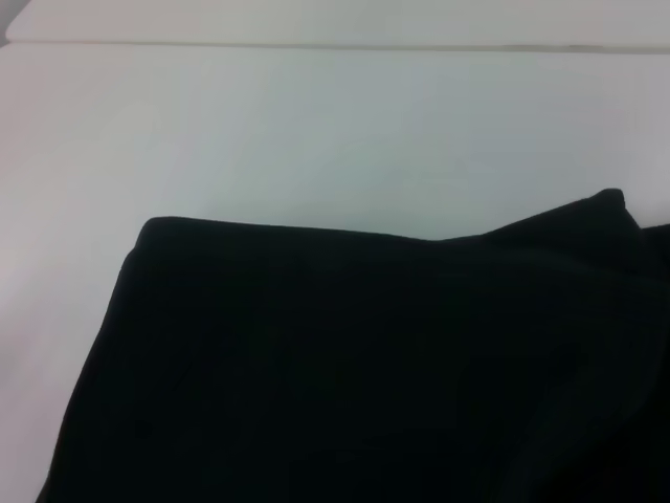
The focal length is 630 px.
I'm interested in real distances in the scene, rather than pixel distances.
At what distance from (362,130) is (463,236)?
10.2 cm

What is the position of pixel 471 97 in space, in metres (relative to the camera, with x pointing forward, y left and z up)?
(0.336, -0.069, 0.082)

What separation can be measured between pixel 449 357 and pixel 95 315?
0.211m

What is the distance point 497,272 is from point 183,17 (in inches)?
15.17

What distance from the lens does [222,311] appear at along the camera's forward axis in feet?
0.936

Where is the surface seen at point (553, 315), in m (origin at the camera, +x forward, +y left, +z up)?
(0.237, -0.079, -0.023)

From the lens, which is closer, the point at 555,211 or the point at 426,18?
the point at 555,211

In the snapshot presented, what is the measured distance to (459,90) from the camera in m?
0.343

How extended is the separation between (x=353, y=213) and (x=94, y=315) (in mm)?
158

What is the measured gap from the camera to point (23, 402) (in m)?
0.341

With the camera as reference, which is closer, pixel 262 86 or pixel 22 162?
pixel 262 86

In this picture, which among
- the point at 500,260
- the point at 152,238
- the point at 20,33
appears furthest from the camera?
the point at 20,33

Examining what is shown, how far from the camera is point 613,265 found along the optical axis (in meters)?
0.244

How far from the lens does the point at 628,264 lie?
0.795 ft

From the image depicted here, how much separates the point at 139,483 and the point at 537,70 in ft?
0.882

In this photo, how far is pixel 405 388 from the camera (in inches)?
9.64

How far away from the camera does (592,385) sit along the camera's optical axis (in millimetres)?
221

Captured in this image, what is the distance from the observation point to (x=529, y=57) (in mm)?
336

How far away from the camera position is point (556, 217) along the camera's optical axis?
0.870 ft

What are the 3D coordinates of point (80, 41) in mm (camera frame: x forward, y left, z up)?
(578, 236, 192)

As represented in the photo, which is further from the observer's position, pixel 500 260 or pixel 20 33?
pixel 20 33

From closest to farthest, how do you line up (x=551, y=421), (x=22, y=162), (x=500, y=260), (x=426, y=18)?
(x=551, y=421), (x=500, y=260), (x=426, y=18), (x=22, y=162)

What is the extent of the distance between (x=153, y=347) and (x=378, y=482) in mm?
114
